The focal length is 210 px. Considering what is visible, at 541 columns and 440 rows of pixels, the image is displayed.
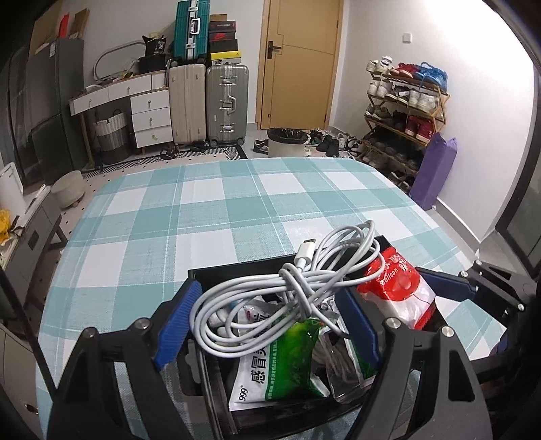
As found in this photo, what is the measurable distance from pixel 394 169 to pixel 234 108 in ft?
4.598

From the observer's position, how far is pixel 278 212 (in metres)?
0.318

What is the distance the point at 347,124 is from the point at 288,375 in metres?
2.501

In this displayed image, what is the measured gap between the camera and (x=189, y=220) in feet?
0.942

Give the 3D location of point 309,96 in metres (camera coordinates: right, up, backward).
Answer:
(0.472, 1.489, -2.056)

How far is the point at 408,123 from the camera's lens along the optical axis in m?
1.088

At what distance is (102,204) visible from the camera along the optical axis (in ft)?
0.988

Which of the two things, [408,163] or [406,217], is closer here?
[406,217]

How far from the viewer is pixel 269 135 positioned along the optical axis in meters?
1.142

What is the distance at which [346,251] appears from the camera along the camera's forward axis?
13.7cm

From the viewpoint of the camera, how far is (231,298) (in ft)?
0.315

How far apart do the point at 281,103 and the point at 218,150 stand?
1.003 meters

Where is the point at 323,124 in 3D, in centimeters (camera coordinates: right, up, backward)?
(67.9, 127.1, -234.6)

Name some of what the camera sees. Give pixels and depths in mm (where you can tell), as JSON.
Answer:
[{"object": "woven checked tablecloth", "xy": [217, 217], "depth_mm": 297}, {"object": "coiled white cable", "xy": [288, 295]}]

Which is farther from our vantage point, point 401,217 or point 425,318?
point 401,217

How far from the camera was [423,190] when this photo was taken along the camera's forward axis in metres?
1.087

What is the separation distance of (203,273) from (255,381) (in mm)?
83

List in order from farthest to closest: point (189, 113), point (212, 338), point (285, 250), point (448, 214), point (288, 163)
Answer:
point (189, 113) > point (448, 214) > point (288, 163) > point (285, 250) > point (212, 338)
